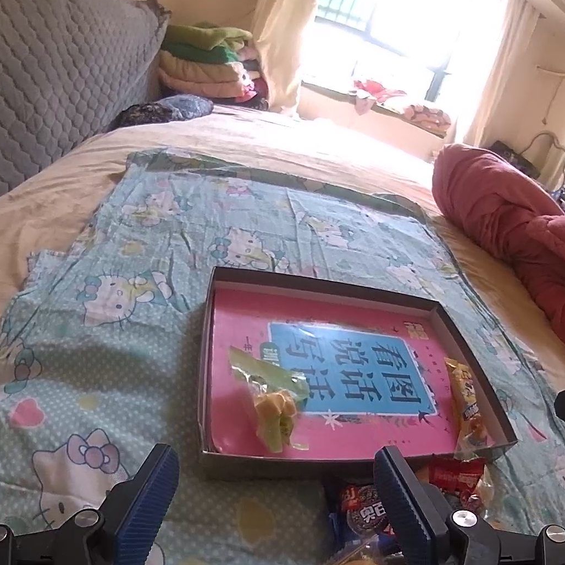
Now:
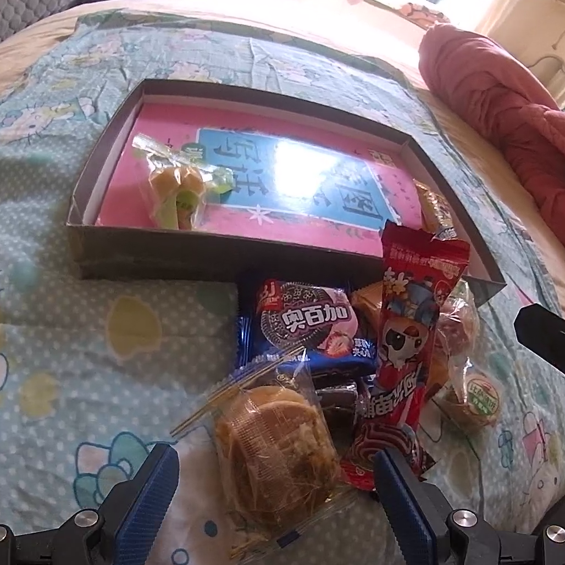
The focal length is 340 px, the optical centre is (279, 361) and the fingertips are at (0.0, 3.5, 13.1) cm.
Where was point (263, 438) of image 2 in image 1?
out of view
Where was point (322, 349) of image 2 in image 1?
[387, 531]
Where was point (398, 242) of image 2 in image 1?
[438, 466]
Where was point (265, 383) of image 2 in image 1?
[352, 559]
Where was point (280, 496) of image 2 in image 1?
out of view
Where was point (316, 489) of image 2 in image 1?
out of view
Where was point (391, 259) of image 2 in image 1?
[434, 479]
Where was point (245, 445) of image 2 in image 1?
out of view
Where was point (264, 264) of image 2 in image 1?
[343, 470]
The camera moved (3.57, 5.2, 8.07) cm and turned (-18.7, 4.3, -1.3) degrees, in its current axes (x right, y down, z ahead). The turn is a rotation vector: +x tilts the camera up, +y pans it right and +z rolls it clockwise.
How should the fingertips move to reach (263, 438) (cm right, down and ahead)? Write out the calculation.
Match in image 1: out of view, so can't triangulate
Depth ≈ 12.1 cm
Right of the camera = (x - centre x) * depth / focal length = (263 - 279) * 12.1 / 340 = -0.6 cm
Down from the camera = (y - centre y) * depth / focal length = (438 - 361) * 12.1 / 340 = 2.7 cm
Offset = (right, down, depth) - fingertips = (-0.6, 2.7, 12.1) - (0.0, 3.5, 13.1) = (-0.6, -0.8, -1.0) cm
Would the fingertips close on that exact spot? yes
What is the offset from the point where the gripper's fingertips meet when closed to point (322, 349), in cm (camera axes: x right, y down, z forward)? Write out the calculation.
Match in image 1: (387, 531)
Lens distortion: too large to triangulate
Depth ≈ 15.7 cm
Right of the camera = (x - centre x) * depth / focal length = (322 - 279) * 15.7 / 340 = 2.0 cm
Down from the camera = (y - centre y) * depth / focal length = (349 - 361) * 15.7 / 340 = -0.6 cm
Offset = (right, down, depth) - fingertips = (2.0, -0.6, 15.7) - (0.0, 3.5, 13.1) = (2.0, -4.1, 2.6) cm
Would the fingertips close on that exact spot? no
